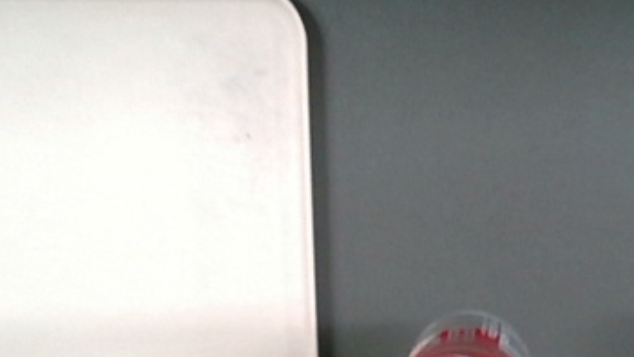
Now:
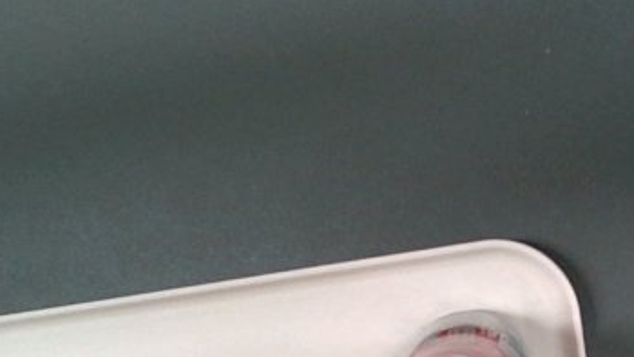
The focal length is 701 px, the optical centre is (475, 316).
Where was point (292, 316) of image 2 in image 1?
[108, 18]
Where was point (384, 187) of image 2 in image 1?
out of view
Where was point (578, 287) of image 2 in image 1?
[312, 29]
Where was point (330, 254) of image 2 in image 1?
out of view
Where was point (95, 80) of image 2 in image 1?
out of view
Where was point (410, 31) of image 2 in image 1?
out of view
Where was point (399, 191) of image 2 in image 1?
out of view
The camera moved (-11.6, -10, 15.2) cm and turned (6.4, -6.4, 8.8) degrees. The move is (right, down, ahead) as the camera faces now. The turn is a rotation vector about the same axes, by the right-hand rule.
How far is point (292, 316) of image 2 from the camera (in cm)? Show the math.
Match in image 1: (108, 18)
Lens distortion: small
Without the rotation = (108, 18) rotated by (-6.4, 6.4, -8.8) degrees = (182, 167)
Shift in y = 167 - 316 = -149 px
Pixels from centre = 167 - 316 = -149 px
Depth = (focal length × move down - pixels from centre × move ahead) / shift = (701 × (-10) - (-149) × 15.2) / (-149) = (-7010 - (-2264.8)) / (-149) = -4745.2 / (-149) = 31.8 cm
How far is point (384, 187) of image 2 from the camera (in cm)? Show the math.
Match in image 1: out of view, so can't triangulate
Depth by eye ≈ 30.0 cm
